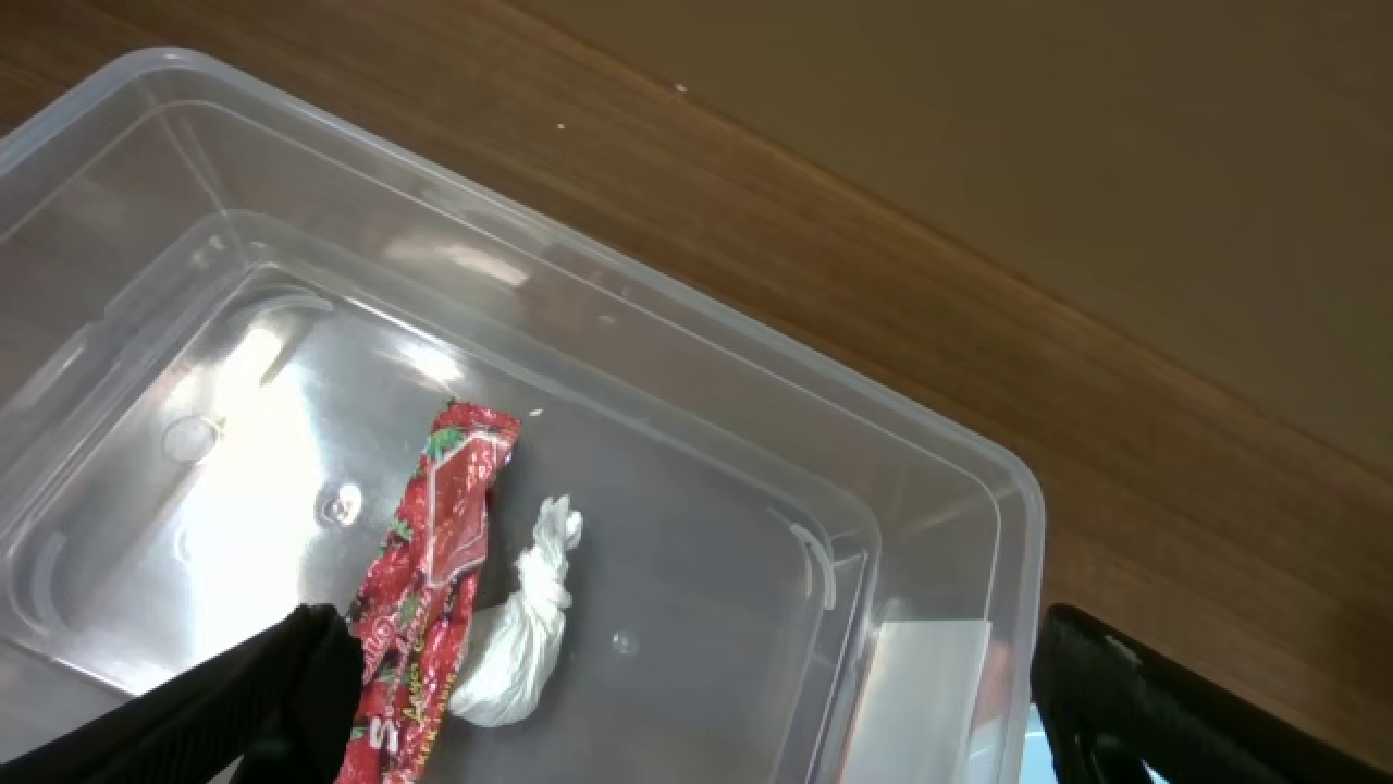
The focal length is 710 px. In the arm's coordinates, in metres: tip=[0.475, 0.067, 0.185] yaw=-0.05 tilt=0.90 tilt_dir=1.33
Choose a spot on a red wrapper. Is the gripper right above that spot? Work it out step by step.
Red wrapper: at (414, 602)
Where the gripper would land: (574, 686)
Error right in the picture: about -0.058 m
Error up in the picture: about 0.024 m
Picture right, in the arm's axes = (cos(yaw), sin(yaw)) = (cos(-0.05), sin(-0.05)) = (0.999, -0.050)
Picture up, in the arm's axes = (-sin(yaw), cos(yaw)) = (0.050, 0.999)
Move = error right * picture right + error up * picture up = -0.058 * (0.999, -0.050) + 0.024 * (0.050, 0.999) = (-0.057, 0.027) m
Goal = tip + move = (0.475, 0.067) + (-0.057, 0.027) = (0.418, 0.094) m
Length of the move = sqrt((-0.057)^2 + 0.027^2) = 0.063 m
Lined up (within 0.02 m)? 0.063 >= 0.02, so no
